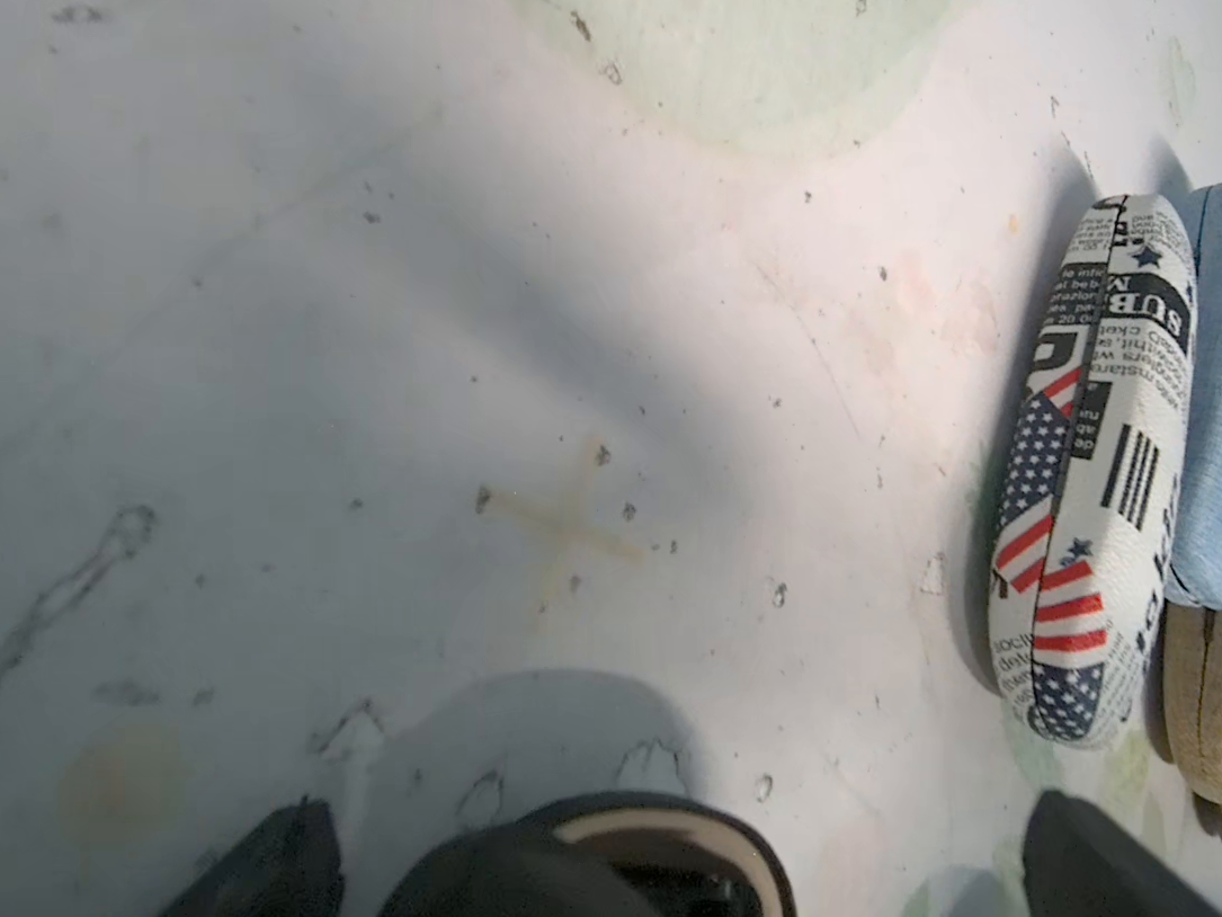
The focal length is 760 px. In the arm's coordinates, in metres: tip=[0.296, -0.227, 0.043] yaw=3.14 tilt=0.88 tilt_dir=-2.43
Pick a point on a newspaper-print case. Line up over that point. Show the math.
Newspaper-print case: at (1087, 470)
Spot straight below the gripper: (537, 738)
Offset right in the image ≈ 0.143 m
Offset up in the image ≈ 0.035 m
Image right, in the arm's axes = (cos(yaw), sin(yaw)) = (cos(3.14), sin(3.14)) = (-1.000, 0.002)
Image up, in the arm's axes = (-sin(yaw), cos(yaw)) = (-0.002, -1.000)
Move = offset right × image right + offset up × image up = 0.143 × (-1.000, 0.002) + 0.035 × (-0.002, -1.000) = (-0.143, -0.035) m
Target = tip + move = (0.296, -0.227) + (-0.143, -0.035) = (0.153, -0.262) m
Distance to move = √((-0.143)² + (-0.035)²) = 0.147 m
Already lined up (within 0.02 m)? 0.147 ≥ 0.02, so no
